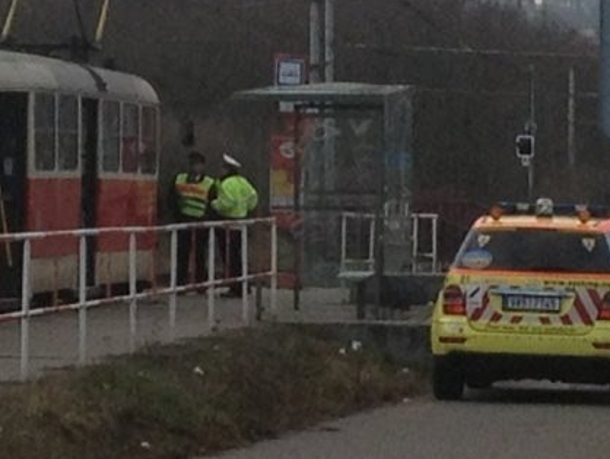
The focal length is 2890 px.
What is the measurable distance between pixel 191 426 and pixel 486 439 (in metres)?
2.44

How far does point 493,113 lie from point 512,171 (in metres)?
1.96

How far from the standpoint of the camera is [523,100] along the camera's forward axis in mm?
72423

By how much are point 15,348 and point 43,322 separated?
907mm

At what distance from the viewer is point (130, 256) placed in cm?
2186

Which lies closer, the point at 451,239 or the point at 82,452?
the point at 82,452

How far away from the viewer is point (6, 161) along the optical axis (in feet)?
103

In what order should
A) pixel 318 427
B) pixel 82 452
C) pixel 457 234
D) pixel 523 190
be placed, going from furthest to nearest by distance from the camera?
1. pixel 523 190
2. pixel 457 234
3. pixel 318 427
4. pixel 82 452

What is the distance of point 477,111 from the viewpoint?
229ft

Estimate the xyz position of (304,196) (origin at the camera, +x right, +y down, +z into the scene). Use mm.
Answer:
(-8, -347, 30594)

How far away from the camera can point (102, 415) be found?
685 inches

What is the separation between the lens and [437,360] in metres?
24.0

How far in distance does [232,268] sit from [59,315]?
5.69 m

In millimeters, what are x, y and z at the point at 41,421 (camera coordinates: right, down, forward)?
(-1509, 1099, 16538)

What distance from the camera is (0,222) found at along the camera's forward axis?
3113 centimetres

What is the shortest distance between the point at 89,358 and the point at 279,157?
12929 mm

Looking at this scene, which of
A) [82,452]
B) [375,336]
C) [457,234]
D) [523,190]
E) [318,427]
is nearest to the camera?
[82,452]

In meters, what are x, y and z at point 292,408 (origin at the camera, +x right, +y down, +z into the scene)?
(-0.09, 1.34, 21.65)

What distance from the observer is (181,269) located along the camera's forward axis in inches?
1103

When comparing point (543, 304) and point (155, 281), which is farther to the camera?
point (155, 281)

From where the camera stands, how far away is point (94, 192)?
112 ft

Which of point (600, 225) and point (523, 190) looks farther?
point (523, 190)

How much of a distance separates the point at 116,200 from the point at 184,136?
3.74 metres
